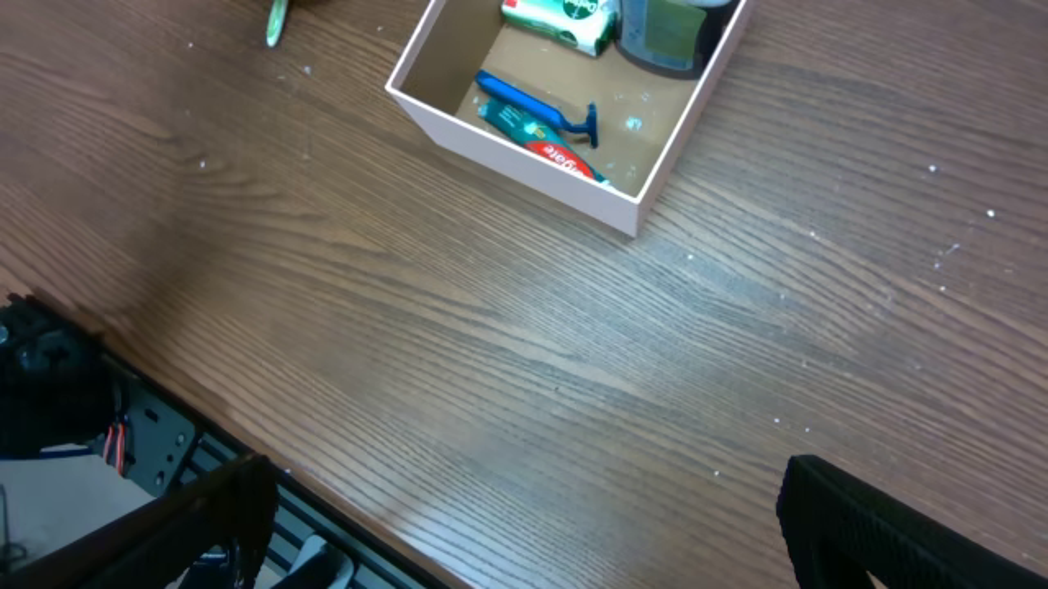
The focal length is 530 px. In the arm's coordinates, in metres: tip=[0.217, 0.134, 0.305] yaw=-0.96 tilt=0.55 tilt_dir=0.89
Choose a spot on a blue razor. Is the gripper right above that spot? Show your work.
Blue razor: at (514, 97)
Going straight down, the gripper lands at: (591, 379)
Error right in the picture: about -0.056 m
Error up in the picture: about 0.221 m
Picture right, in the arm's axes = (cos(yaw), sin(yaw)) = (cos(-0.96), sin(-0.96)) = (0.574, -0.819)
Picture up, in the arm's axes = (-sin(yaw), cos(yaw)) = (0.819, 0.574)
Move = error right * picture right + error up * picture up = -0.056 * (0.574, -0.819) + 0.221 * (0.819, 0.574) = (0.149, 0.173) m
Goal = tip + move = (0.217, 0.134) + (0.149, 0.173) = (0.366, 0.307) m
Length of the move = sqrt(0.149^2 + 0.173^2) = 0.228 m
Lined up (within 0.02 m)? 0.228 >= 0.02, so no
